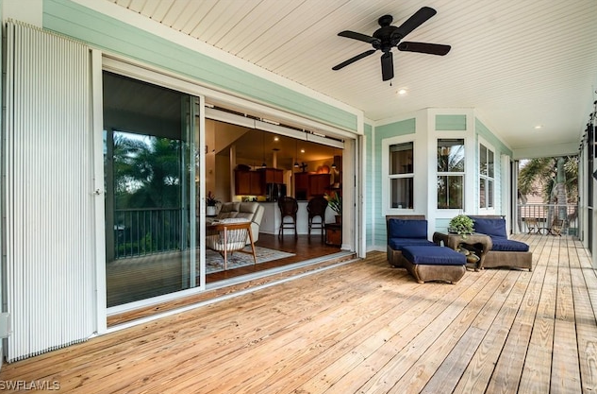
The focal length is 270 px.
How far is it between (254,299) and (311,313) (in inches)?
29.0

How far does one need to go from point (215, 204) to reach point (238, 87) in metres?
4.86

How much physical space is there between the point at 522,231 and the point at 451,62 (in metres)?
9.22

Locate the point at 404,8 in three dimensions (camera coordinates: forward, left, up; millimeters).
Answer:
(2511, -968, 1728)

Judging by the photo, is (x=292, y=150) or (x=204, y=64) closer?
(x=204, y=64)

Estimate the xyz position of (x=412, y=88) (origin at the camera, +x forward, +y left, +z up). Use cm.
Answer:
(440, -183, 174)

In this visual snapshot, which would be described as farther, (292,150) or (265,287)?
(292,150)

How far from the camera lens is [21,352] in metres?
1.93

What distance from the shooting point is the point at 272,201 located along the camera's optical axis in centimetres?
835

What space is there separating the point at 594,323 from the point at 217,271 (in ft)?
13.7

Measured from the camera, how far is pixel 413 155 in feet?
18.4

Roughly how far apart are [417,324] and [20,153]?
3483 millimetres

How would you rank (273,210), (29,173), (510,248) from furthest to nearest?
(273,210) → (510,248) → (29,173)

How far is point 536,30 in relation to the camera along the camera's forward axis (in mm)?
2882

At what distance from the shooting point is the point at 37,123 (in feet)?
6.65

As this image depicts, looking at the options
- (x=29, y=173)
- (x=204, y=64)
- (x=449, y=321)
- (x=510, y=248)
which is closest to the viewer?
(x=29, y=173)

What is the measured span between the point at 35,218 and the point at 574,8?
16.3 feet

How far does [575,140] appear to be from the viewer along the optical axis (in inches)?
330

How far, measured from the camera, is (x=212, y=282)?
11.2 ft

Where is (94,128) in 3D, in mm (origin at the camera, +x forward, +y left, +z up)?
(2338, 1751, 591)

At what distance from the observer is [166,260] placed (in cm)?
287

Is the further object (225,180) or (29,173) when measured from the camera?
(225,180)

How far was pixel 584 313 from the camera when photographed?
278 centimetres
